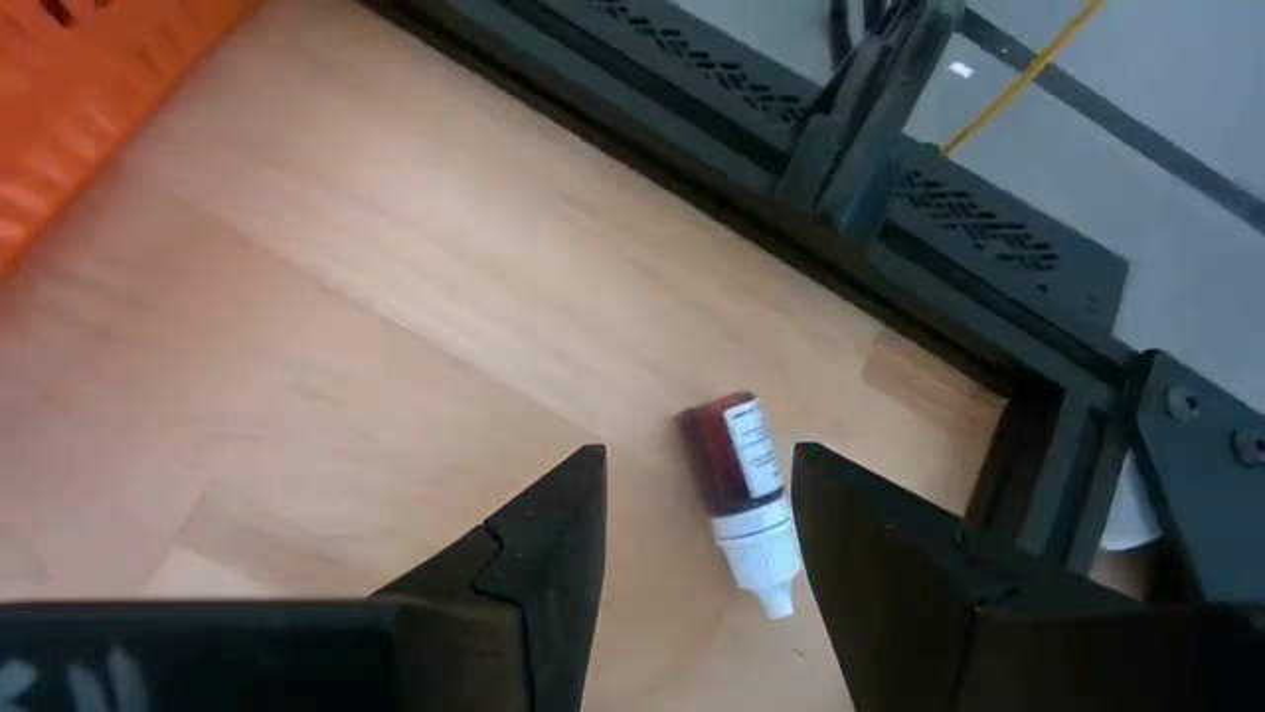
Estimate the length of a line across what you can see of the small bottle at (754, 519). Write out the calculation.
Actual size ≈ 4.8 cm
Edge pixels: (715, 402), (786, 616)
Size in the image = √((786 − 715)² + (616 − 402)²) = 225 px
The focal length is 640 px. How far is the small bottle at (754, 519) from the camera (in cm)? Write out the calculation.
Depth = focal length × actual size ÷ size in the image = 640 × 4.8 ÷ 225 = 13.7 cm
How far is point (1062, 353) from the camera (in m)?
0.152
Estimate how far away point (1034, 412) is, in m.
0.153
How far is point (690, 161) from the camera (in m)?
0.146
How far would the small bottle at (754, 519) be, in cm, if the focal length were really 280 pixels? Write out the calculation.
Depth = focal length × actual size ÷ size in the image = 280 × 4.8 ÷ 225 = 6.0 cm
